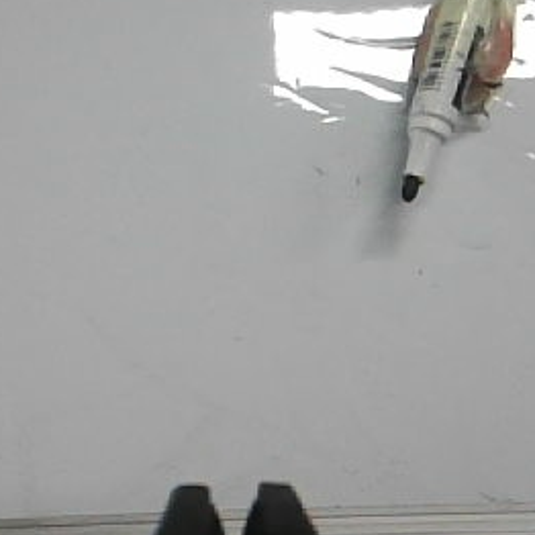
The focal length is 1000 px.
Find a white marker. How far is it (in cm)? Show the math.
Pixel: (464, 52)
Edge pixels: (441, 0), (511, 23)
Span in pixels = √((511 − 441)² + (23 − 0)²) = 74 px
Actual span ≈ 2.3 cm
Depth = focal length × actual span / span in pixels = 1000 × 2.3 / 74 = 31.1 cm
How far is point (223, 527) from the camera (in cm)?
10.0
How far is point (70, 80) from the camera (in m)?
0.33
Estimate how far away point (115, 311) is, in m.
0.30
